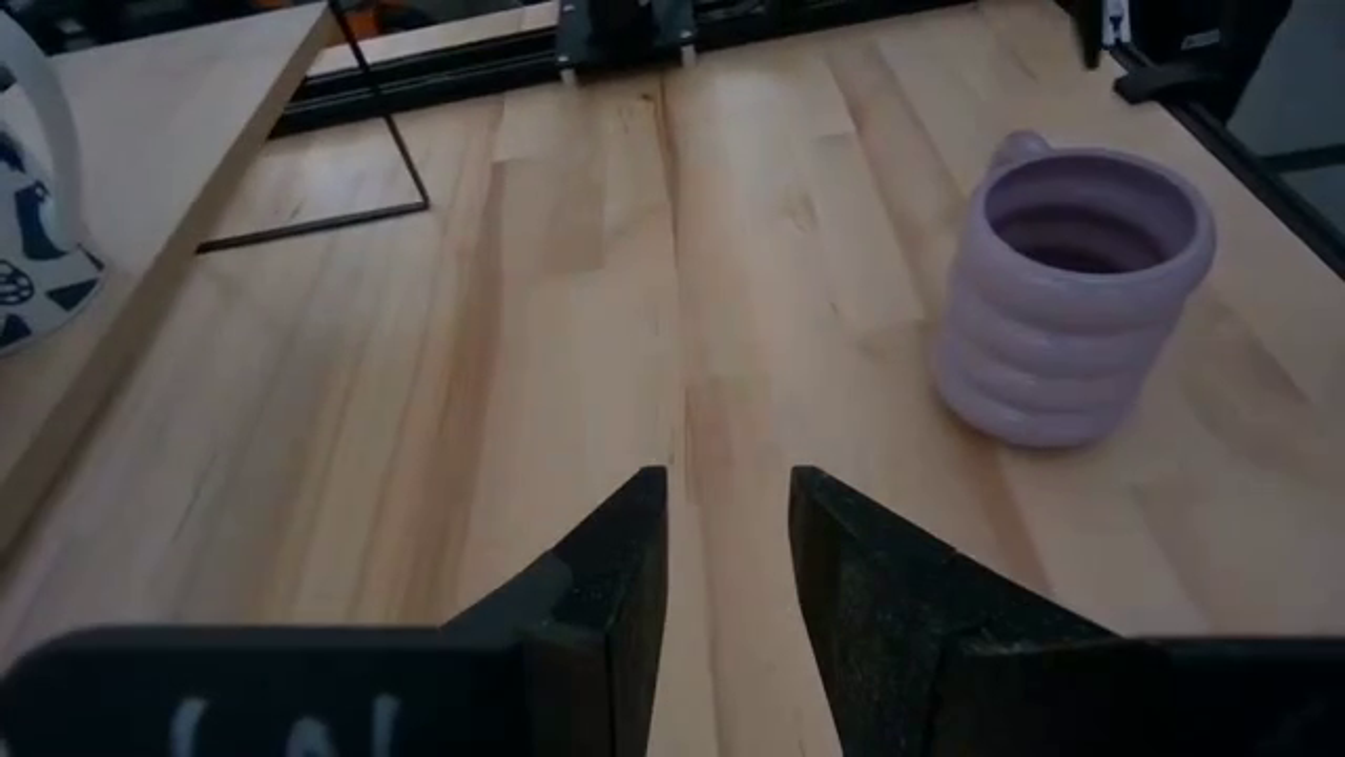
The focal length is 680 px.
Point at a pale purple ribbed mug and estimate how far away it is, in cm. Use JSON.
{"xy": [1085, 253], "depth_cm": 28.2}
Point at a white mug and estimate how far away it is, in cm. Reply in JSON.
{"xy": [49, 263], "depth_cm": 23.0}
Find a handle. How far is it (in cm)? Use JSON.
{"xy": [38, 85], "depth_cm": 20.8}
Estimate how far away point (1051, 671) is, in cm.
4.5
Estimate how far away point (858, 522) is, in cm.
8.3
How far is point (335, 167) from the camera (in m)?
0.575
